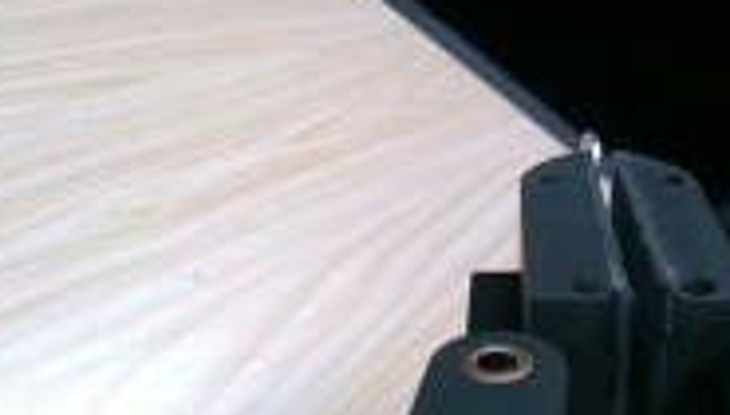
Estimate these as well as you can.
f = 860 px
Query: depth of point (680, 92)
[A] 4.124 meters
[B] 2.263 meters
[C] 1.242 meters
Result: C
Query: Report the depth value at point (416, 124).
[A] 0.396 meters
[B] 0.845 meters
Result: A
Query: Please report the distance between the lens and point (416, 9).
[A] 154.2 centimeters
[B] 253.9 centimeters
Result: A
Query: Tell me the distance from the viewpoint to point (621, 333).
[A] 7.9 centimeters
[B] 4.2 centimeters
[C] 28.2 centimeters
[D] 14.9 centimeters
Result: A
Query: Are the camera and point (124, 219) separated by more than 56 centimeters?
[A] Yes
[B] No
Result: B
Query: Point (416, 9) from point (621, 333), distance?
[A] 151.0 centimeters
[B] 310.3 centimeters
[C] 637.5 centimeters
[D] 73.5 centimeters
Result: A
